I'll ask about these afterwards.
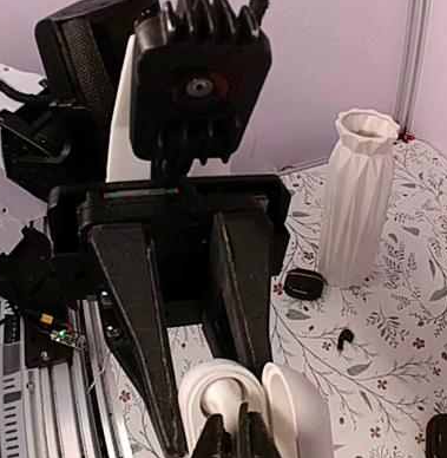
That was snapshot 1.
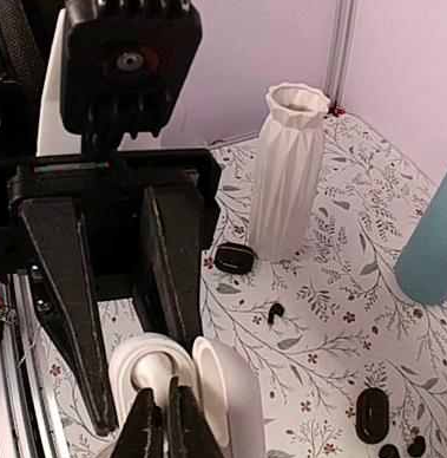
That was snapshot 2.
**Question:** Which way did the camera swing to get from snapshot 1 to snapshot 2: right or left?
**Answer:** right

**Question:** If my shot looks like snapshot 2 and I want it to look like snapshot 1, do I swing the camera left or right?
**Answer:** left

